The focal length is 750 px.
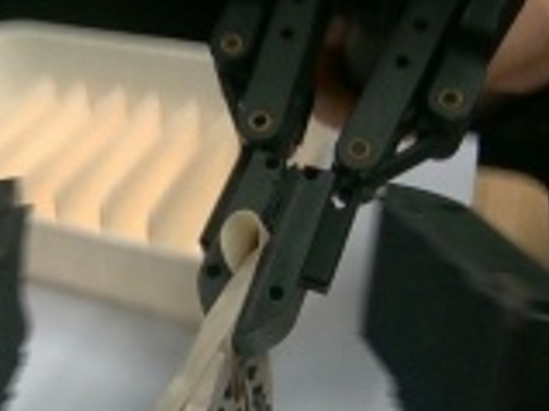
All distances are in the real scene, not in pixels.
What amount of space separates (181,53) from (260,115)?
0.274 meters

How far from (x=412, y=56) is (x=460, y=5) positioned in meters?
0.019

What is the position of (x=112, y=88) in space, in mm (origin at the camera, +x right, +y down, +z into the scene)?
(-103, -74, 464)

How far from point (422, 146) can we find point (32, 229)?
239 mm

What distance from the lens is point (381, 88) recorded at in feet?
0.599

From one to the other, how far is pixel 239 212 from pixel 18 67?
0.358 meters

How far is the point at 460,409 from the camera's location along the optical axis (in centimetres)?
8.8

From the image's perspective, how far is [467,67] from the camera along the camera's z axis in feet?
0.610

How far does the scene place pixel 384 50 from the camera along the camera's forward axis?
7.28 inches

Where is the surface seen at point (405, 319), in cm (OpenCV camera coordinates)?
(1.6, 1.5, 10.0)

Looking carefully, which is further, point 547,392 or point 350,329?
point 350,329

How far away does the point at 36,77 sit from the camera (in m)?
0.474

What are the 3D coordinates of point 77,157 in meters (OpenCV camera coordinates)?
(-0.108, -0.027, 0.399)

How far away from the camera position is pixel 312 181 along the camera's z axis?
0.176 metres

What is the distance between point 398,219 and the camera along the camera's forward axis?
0.102 meters

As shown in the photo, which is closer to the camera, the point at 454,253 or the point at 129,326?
the point at 454,253

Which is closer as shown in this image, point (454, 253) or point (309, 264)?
point (454, 253)

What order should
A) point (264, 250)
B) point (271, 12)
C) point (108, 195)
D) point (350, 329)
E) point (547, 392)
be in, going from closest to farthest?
1. point (547, 392)
2. point (264, 250)
3. point (271, 12)
4. point (108, 195)
5. point (350, 329)

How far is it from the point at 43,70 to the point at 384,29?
328 mm

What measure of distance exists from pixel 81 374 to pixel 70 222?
75 millimetres

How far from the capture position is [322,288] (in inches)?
6.84

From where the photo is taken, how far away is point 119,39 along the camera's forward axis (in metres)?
0.461

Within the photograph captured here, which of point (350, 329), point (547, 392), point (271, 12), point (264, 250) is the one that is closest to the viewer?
point (547, 392)
